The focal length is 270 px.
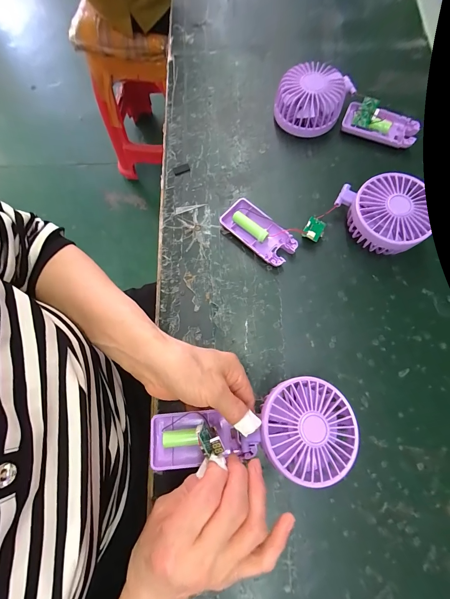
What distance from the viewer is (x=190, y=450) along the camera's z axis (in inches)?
9.58

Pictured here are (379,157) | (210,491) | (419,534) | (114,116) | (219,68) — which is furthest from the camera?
(114,116)

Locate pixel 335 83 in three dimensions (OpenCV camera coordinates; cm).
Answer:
(13.7, -26.9, 34.0)

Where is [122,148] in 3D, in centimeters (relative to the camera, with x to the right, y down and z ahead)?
(-39.2, -57.7, 104.4)

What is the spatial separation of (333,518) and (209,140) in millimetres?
470

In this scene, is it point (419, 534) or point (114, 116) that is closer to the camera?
point (419, 534)

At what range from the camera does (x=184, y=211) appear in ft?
1.16

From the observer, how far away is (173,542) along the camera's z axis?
0.581 feet

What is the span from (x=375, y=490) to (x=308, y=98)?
44.8cm

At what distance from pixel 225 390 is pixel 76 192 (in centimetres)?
146.6

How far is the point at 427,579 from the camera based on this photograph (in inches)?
9.87

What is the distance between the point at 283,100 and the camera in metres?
0.35

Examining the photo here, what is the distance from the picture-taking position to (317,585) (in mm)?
250

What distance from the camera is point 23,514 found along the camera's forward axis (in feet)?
0.53

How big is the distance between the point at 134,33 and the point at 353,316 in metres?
0.86

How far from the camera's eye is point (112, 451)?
10.06 inches

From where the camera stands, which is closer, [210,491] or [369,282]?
[210,491]

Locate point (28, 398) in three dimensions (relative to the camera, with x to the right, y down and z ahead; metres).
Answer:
(-0.129, 0.065, 0.179)

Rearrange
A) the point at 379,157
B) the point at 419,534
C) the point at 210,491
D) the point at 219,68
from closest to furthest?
the point at 210,491 → the point at 419,534 → the point at 379,157 → the point at 219,68

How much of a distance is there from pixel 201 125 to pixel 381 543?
0.53 m

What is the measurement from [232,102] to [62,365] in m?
0.41

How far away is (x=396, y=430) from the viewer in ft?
0.92
